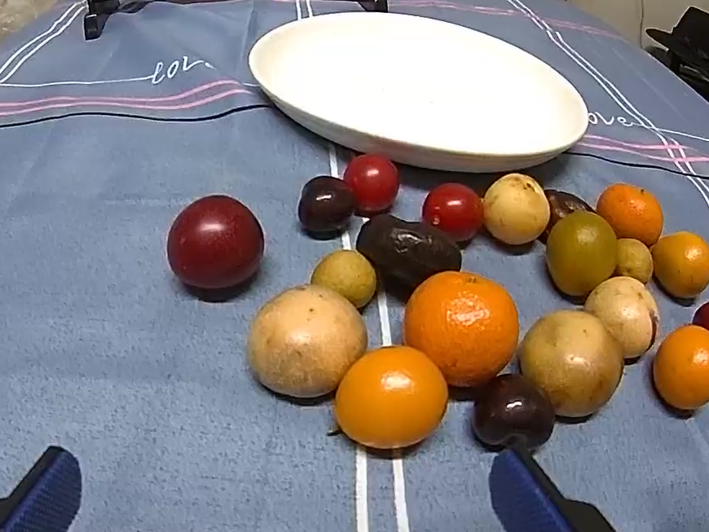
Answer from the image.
Would rotating the camera to the right push the dark red plum further from the centre of view?

Yes

Of the two sideways gaps around the dark red plum, is the gap to the left border the smaller one?

Yes

